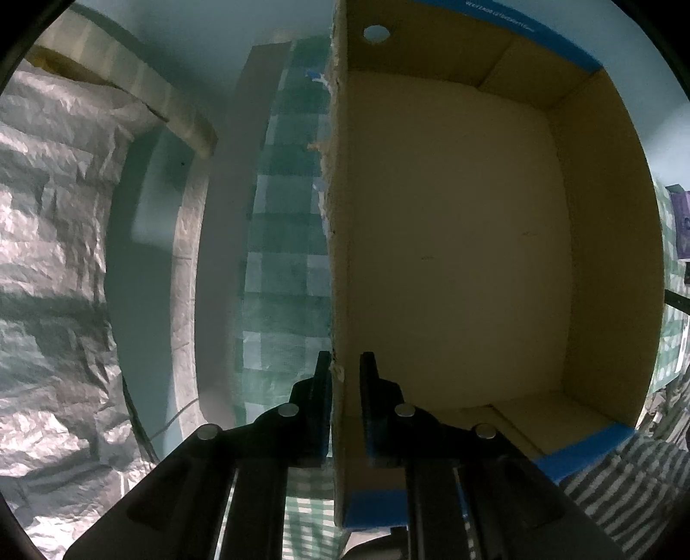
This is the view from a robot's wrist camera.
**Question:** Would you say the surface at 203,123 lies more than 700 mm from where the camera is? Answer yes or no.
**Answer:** No

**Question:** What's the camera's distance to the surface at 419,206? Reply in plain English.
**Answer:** Its depth is about 186 mm.

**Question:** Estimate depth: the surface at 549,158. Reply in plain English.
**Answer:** Approximately 180 mm.

